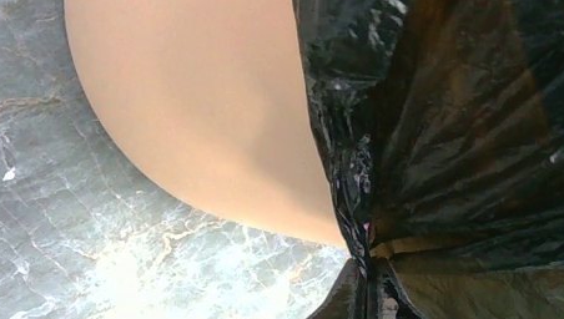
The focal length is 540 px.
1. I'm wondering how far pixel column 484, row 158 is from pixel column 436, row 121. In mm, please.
14 millimetres
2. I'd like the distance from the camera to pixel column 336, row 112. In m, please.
0.119 metres
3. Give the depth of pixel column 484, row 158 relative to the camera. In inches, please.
4.5 inches
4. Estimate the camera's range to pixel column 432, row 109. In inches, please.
4.6 inches
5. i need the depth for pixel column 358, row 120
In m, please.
0.120 metres
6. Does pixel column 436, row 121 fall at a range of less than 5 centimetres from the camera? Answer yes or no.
no
